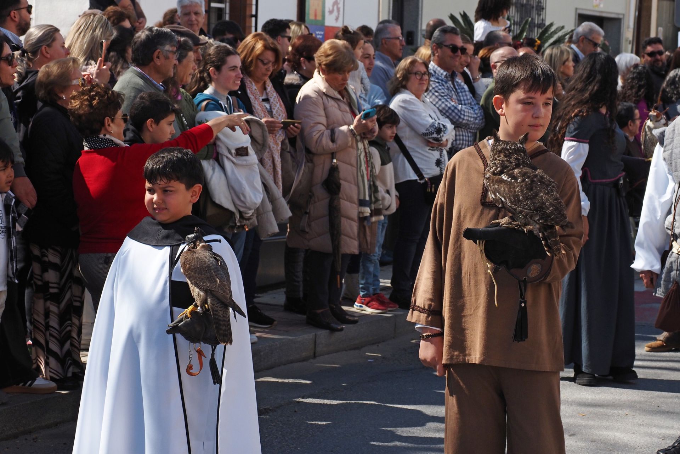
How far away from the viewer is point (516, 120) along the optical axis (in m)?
6.43

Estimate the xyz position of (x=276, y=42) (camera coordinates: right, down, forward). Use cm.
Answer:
(-52, -149, 1392)

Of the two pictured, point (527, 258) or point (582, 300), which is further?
point (582, 300)

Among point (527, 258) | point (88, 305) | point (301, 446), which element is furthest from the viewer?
point (88, 305)

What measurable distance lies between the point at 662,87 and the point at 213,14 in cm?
1285

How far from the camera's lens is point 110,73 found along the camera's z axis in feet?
40.8

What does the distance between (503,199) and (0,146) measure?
4146 millimetres

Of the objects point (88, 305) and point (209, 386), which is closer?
point (209, 386)

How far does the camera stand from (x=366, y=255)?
1553cm

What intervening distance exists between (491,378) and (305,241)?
285 inches

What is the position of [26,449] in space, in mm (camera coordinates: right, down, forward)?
(-1674, 1189, 9172)

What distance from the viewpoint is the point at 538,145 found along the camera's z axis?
6508 millimetres

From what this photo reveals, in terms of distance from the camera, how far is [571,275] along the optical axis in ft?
40.5

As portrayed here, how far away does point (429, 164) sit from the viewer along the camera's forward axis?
611 inches

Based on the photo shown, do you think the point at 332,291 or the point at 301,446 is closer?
the point at 301,446

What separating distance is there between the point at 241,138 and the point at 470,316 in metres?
5.61

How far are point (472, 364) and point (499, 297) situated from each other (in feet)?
0.92

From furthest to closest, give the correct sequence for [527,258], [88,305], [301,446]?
1. [88,305]
2. [301,446]
3. [527,258]

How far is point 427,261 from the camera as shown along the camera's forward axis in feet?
21.9

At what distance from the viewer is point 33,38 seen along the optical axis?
39.7ft

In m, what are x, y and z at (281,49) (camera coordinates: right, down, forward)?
(-0.59, -1.79, 17.33)

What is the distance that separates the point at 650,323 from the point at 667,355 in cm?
225

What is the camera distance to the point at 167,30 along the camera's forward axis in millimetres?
11727
